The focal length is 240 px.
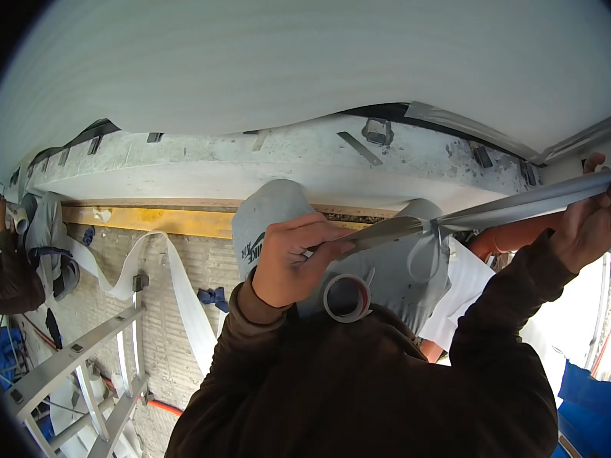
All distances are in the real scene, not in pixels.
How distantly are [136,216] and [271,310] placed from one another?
0.89 metres

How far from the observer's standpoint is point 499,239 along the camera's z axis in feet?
2.10

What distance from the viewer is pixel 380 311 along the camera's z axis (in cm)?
43.6

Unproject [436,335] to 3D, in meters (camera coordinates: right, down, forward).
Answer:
(0.499, 0.412, 0.734)

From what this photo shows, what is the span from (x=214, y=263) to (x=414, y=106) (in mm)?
747

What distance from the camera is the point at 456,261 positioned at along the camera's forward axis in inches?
26.47

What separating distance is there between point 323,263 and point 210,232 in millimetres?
642

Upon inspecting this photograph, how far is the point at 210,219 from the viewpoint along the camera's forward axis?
76.8cm

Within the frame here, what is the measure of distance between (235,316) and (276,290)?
0.237ft

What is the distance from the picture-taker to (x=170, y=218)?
0.76 metres

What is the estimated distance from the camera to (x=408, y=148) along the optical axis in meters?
0.42

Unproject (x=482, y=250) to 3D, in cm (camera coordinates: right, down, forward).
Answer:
(68.9, 8.2, 72.7)

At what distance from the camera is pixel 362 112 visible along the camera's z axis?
1.370ft

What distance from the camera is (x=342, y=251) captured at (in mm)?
246

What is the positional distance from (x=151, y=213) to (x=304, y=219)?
82.8 centimetres

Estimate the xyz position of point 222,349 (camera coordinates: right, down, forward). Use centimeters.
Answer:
(-12.2, 16.9, 28.8)

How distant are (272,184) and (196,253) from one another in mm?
469

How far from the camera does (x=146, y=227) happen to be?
785 millimetres
